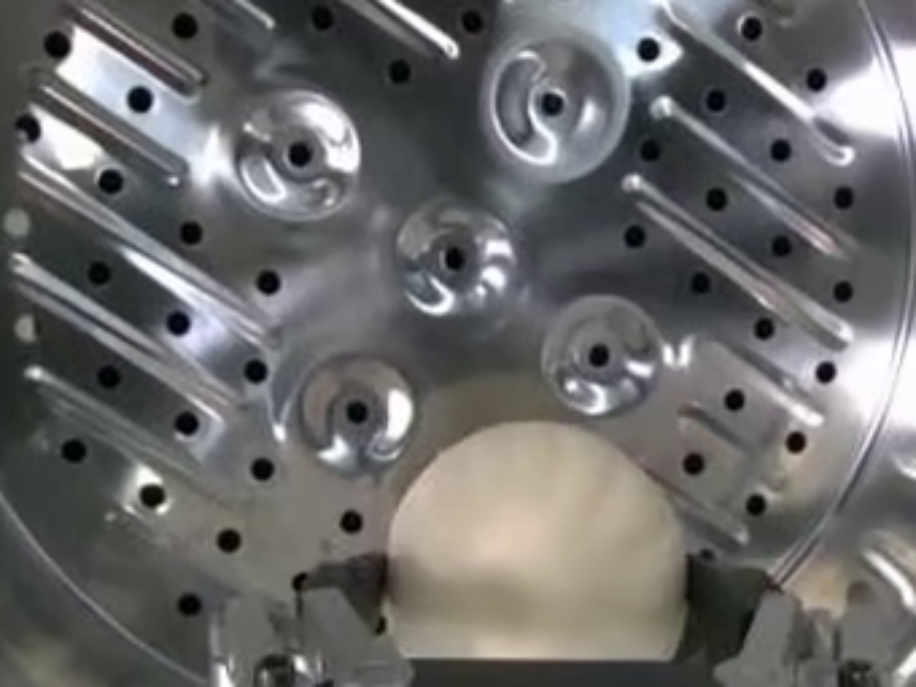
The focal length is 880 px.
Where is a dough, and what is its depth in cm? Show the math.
Pixel: (534, 534)
Opposite edges: (389, 541), (680, 541)
Size in pixels = 680 - 389 = 291 px
Real size: about 7.6 cm
Distance from the camera = focal length * real size / size in pixels = 880 * 7.6 / 291 = 23.0 cm
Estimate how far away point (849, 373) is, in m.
0.269
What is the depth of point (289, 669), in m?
0.149
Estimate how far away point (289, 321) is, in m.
0.247
